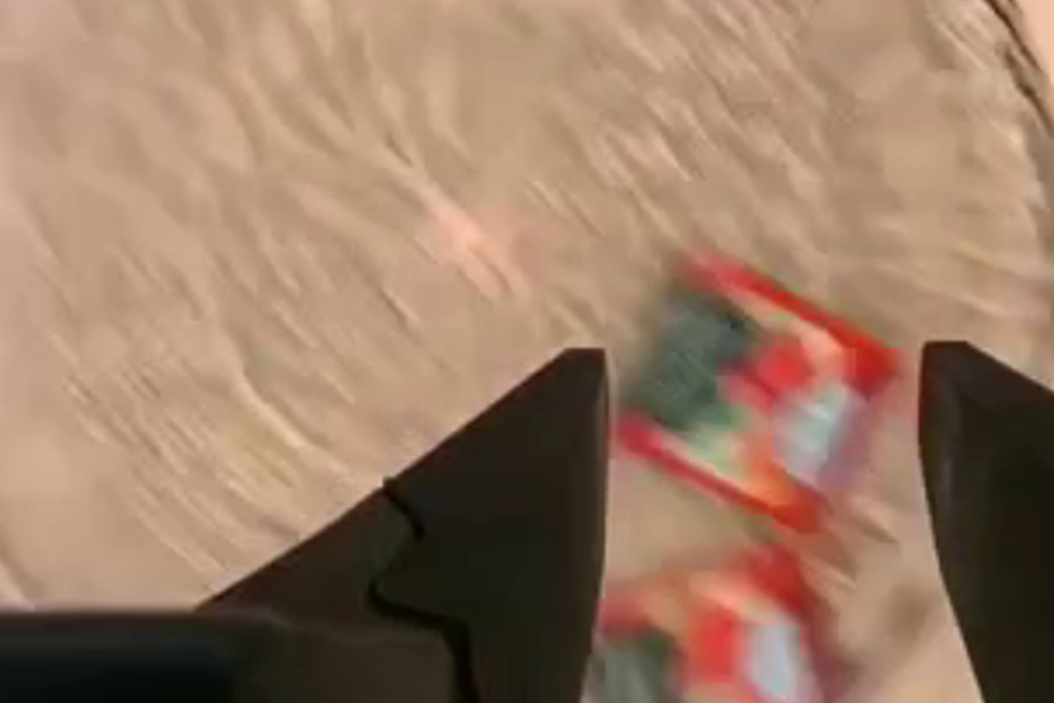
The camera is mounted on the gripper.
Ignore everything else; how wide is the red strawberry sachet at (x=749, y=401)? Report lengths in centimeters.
To fit around the red strawberry sachet at (x=749, y=401), the fingers should spread 7.3 centimeters.

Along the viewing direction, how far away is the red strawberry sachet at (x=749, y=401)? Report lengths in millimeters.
Looking through the camera, the red strawberry sachet at (x=749, y=401) is about 348 millimeters away.

